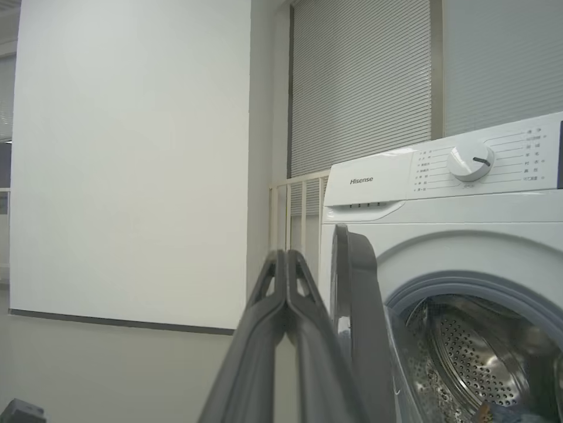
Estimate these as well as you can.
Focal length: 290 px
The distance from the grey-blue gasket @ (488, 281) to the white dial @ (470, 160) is 0.16 m.
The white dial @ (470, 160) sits 0.36 m from the camera.
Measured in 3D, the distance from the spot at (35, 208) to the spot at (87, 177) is 0.41 m.
